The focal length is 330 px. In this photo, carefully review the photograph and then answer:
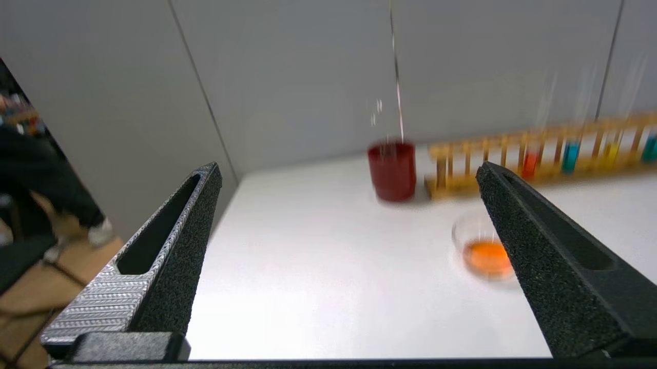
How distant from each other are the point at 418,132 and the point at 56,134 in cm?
86.2

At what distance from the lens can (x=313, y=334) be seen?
37.9 cm

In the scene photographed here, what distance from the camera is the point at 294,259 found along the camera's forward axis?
0.50 meters

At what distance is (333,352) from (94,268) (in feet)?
6.70

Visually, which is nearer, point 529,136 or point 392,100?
point 529,136

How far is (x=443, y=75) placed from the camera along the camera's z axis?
661 mm

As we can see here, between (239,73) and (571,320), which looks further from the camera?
(239,73)

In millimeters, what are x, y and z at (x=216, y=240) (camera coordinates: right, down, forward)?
(-189, 102, 577)

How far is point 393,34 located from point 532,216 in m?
0.62

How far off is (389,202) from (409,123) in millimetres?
233

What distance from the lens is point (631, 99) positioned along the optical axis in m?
0.65

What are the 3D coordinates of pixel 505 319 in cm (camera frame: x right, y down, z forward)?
(19.0, 14.5, 34.6)

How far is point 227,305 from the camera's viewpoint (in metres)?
0.45

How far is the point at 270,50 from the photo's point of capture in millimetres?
662

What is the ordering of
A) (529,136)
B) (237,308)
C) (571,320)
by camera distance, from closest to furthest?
1. (571,320)
2. (237,308)
3. (529,136)

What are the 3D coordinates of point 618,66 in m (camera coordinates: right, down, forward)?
(0.558, -0.219, 0.623)

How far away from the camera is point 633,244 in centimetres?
39.2

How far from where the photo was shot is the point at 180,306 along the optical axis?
0.09 metres

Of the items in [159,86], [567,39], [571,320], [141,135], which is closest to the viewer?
[571,320]

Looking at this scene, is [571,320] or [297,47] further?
[297,47]

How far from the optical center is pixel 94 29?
2.167 feet

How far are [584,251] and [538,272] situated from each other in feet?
0.04

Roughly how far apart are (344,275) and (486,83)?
19.34 inches
